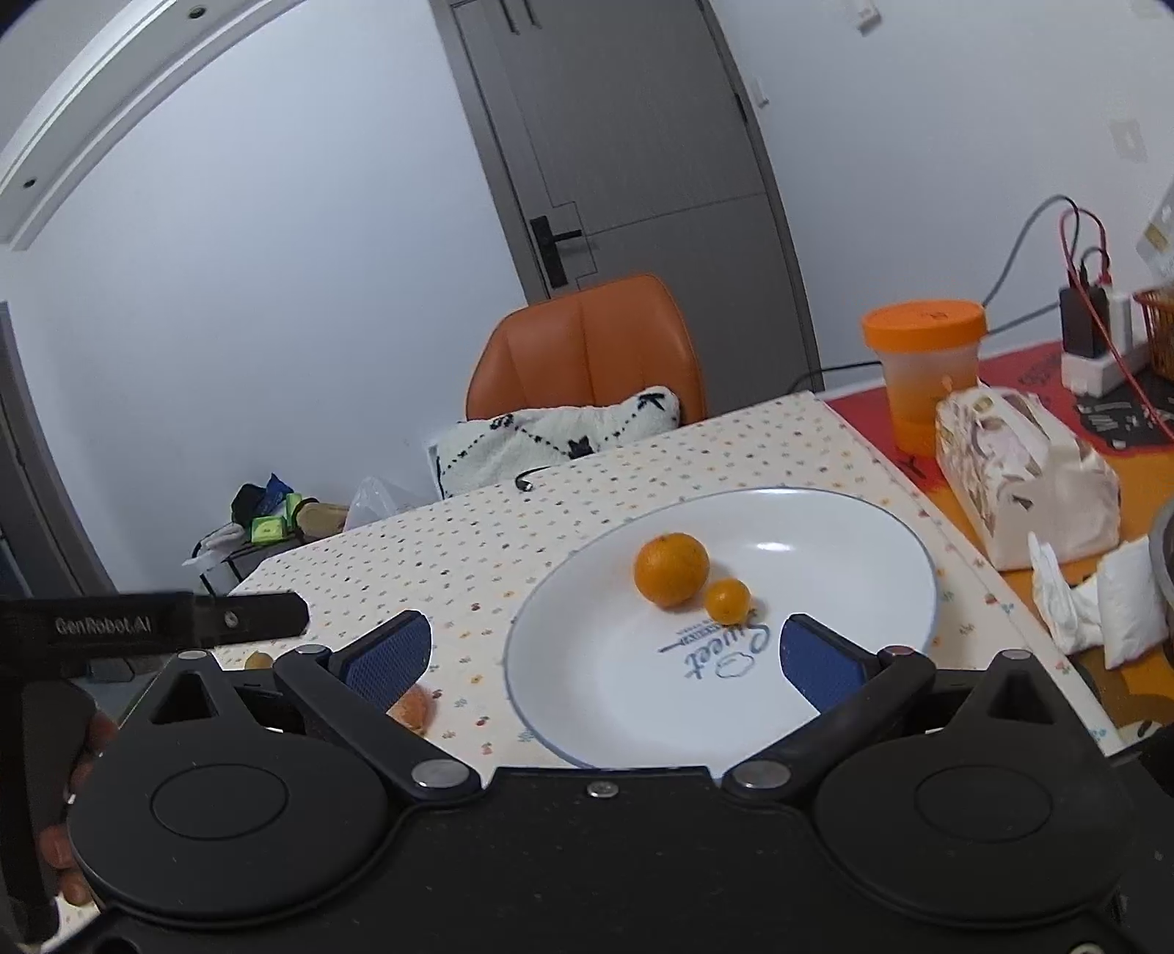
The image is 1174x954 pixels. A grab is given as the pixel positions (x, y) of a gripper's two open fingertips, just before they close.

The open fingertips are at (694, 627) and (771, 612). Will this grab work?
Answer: Yes

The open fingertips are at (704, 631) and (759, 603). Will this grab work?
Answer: Yes

